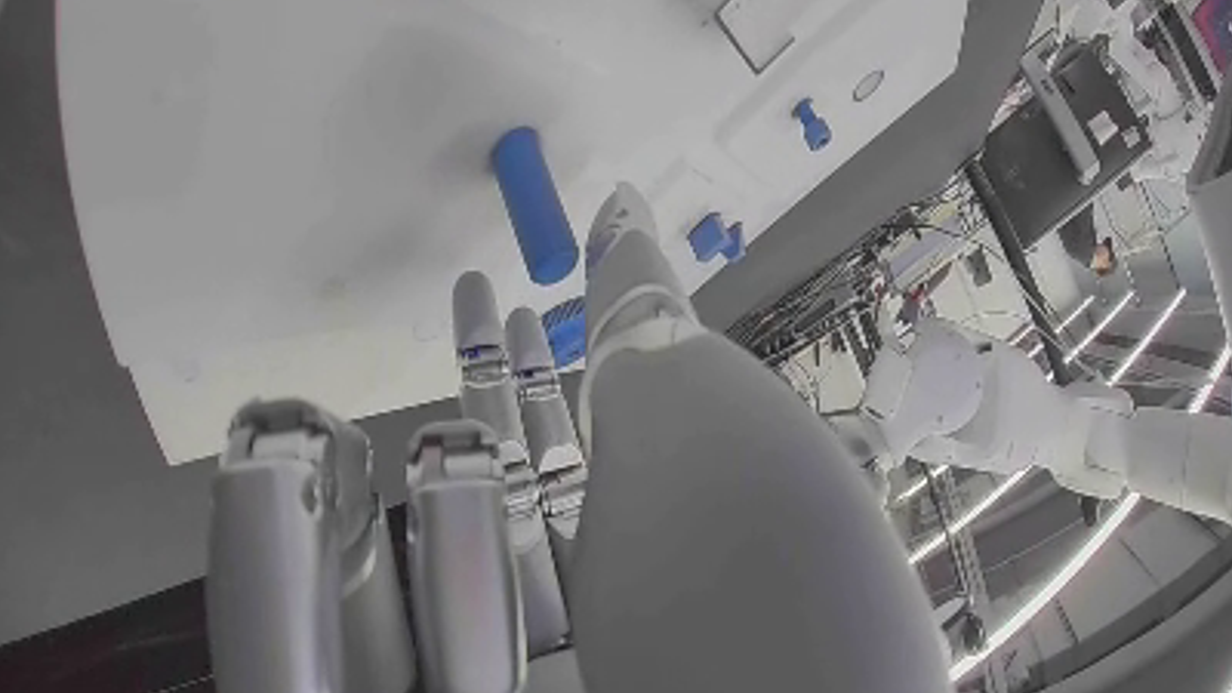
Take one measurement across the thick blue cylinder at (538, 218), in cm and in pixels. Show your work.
Real size ≈ 4.3 cm
Opposite edges: (510, 133), (560, 282)
Size in the image = √((560 - 510)² + (282 - 133)²) = 157 px
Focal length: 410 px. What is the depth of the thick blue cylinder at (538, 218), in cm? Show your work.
Depth = focal length · real size / size in the image = 410 · 4.3 / 157 = 11.2 cm
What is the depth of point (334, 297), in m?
0.136
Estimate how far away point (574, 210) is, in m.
0.184
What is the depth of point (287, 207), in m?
0.093
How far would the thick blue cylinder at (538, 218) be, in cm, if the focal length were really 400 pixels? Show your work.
Depth = focal length · real size / size in the image = 400 · 4.3 / 157 = 11.0 cm
